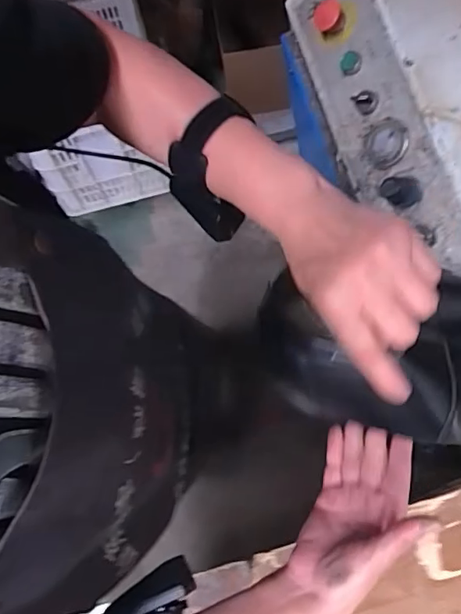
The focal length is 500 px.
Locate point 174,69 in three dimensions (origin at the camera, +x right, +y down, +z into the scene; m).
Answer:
(-0.042, -0.179, 0.375)

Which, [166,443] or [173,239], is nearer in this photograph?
[166,443]

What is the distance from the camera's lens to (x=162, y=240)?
152.2 cm

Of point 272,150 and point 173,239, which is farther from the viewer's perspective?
point 173,239

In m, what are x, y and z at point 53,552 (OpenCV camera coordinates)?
(-0.102, 0.142, 0.301)

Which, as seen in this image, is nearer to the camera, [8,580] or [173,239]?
[8,580]

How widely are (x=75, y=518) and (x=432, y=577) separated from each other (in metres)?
0.53

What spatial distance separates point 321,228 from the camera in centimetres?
32.6

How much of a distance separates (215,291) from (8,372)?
114.4cm

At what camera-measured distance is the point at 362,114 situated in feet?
2.08

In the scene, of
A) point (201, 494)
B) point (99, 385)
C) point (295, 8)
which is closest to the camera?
point (99, 385)

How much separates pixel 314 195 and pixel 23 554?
27.3cm

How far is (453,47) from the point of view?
0.60 metres

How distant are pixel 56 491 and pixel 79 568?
88mm

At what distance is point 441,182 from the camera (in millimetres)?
569

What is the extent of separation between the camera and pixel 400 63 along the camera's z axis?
1.978 ft

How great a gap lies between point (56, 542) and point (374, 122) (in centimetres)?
56.8

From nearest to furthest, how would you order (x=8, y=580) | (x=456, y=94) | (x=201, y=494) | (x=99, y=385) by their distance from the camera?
(x=8, y=580) < (x=99, y=385) < (x=456, y=94) < (x=201, y=494)

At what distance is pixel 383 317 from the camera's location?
300 millimetres

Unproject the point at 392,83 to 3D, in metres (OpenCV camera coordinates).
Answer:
(0.203, -0.280, 0.612)

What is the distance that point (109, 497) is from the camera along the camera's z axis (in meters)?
0.34

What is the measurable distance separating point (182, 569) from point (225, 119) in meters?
0.35

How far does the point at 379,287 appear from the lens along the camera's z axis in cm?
29.5
